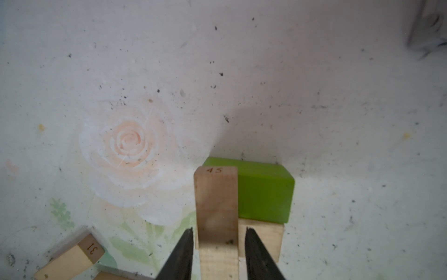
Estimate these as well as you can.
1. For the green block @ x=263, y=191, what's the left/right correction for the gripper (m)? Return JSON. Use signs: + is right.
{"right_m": 0.030}
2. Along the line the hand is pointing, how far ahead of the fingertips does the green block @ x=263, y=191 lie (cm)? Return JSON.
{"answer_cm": 1.6}
